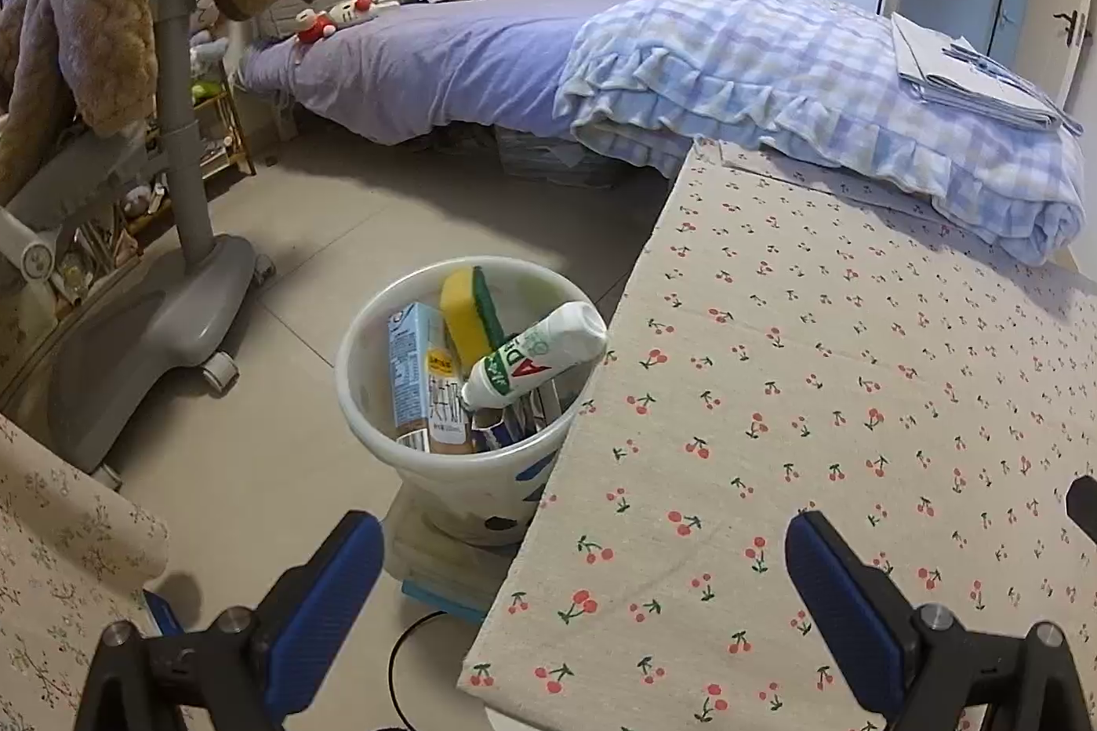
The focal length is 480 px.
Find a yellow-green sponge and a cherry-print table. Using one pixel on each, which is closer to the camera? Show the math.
Yellow-green sponge: pixel (465, 316), depth ~ 32.8 cm
Cherry-print table: pixel (877, 398), depth ~ 28.3 cm
Comparison: 28.3 < 32.8
Answer: cherry-print table
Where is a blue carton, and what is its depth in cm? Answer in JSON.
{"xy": [414, 374], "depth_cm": 32.0}
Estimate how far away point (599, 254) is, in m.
0.874
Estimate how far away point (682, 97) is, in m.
0.499
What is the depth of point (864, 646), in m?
0.066
